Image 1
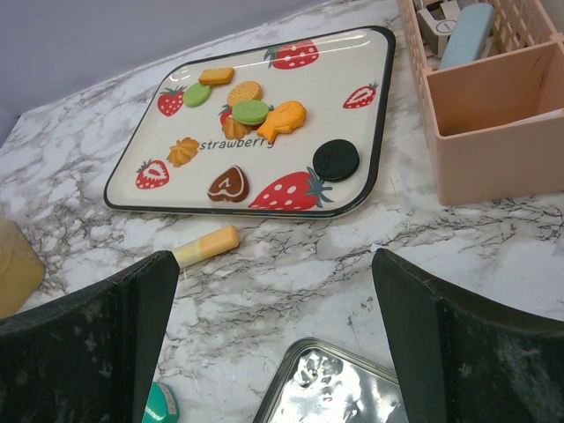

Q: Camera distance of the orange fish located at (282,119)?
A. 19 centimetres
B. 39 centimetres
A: B. 39 centimetres
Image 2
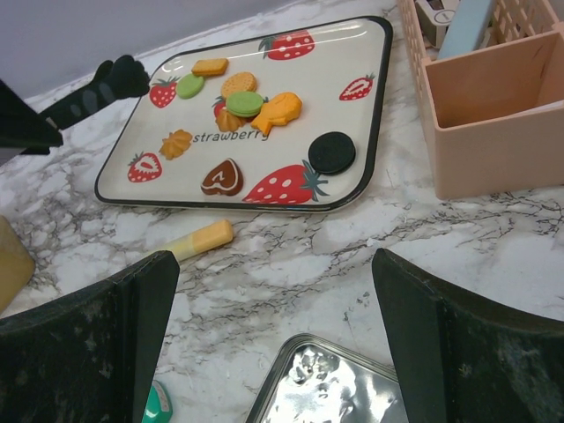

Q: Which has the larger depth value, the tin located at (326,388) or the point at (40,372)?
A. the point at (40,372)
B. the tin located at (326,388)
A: B. the tin located at (326,388)
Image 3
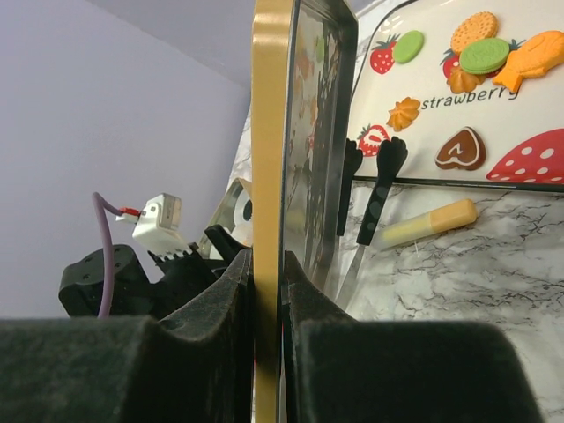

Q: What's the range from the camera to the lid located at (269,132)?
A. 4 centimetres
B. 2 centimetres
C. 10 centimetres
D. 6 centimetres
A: C. 10 centimetres
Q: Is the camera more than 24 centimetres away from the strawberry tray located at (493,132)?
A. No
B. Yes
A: B. Yes
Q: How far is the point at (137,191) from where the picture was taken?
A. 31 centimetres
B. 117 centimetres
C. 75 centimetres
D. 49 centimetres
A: C. 75 centimetres
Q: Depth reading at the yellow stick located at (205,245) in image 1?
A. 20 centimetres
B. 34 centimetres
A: B. 34 centimetres
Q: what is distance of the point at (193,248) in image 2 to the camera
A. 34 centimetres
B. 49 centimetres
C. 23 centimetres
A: A. 34 centimetres
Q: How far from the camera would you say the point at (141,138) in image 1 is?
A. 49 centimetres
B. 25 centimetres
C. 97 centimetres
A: A. 49 centimetres
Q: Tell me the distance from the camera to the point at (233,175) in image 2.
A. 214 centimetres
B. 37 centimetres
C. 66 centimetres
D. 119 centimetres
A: B. 37 centimetres
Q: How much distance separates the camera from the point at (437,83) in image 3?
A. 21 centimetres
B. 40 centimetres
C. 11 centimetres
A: B. 40 centimetres
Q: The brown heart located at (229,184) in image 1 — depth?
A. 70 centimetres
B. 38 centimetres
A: B. 38 centimetres
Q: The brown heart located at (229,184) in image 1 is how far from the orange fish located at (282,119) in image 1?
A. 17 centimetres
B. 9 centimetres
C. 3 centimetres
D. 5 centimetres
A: B. 9 centimetres
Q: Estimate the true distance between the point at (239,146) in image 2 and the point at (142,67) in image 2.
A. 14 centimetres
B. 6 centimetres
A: A. 14 centimetres
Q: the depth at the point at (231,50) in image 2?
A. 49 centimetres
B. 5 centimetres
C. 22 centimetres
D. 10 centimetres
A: A. 49 centimetres
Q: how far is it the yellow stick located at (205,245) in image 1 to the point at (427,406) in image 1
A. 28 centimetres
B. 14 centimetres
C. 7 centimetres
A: A. 28 centimetres
